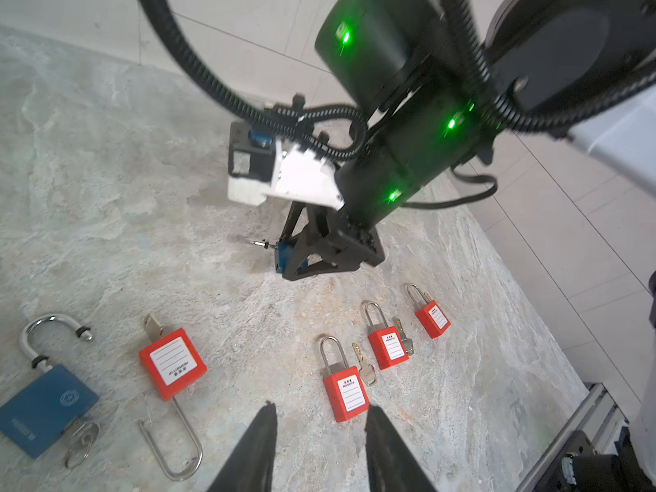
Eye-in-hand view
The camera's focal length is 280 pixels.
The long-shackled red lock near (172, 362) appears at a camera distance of 9 in.
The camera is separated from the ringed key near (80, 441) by 7 in.
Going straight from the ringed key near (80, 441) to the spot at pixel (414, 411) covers 14 in.
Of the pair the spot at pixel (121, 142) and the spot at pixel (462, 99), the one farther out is the spot at pixel (121, 142).
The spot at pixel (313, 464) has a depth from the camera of 10 in.
